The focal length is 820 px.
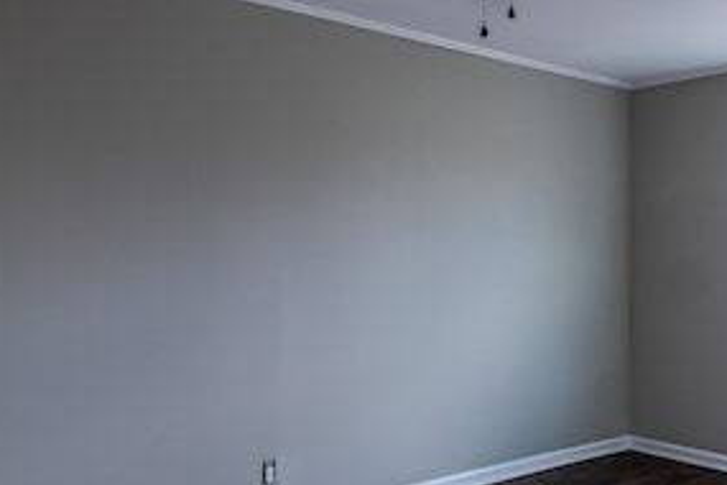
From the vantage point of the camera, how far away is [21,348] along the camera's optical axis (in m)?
3.48

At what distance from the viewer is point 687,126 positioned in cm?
513

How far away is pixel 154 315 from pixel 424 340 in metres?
1.48

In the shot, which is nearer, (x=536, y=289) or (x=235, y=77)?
(x=235, y=77)

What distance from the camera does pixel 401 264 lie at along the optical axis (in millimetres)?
4479

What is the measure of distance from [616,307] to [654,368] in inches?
19.2

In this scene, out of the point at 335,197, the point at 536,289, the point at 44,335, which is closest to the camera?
the point at 44,335

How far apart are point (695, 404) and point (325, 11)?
3347 millimetres

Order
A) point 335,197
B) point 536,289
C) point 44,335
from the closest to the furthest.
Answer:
1. point 44,335
2. point 335,197
3. point 536,289

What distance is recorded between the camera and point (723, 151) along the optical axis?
491cm

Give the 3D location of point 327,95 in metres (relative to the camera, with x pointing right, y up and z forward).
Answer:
(-0.16, 0.75, 4.23)

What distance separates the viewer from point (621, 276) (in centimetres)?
549

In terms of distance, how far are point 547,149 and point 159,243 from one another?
2.50 metres

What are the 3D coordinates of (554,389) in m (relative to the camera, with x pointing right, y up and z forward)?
(1.24, -0.94, 5.14)

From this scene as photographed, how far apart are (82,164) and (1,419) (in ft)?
3.37

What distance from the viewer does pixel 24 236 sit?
3493 mm

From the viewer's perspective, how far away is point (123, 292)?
369cm

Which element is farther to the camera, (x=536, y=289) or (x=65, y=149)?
(x=536, y=289)

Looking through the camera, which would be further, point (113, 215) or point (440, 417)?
point (440, 417)

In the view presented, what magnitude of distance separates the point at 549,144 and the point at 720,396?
195 cm

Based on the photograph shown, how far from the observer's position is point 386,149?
4418 millimetres

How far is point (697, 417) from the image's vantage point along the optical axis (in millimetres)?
5062

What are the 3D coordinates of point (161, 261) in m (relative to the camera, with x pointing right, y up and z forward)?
(-0.84, -0.08, 3.78)
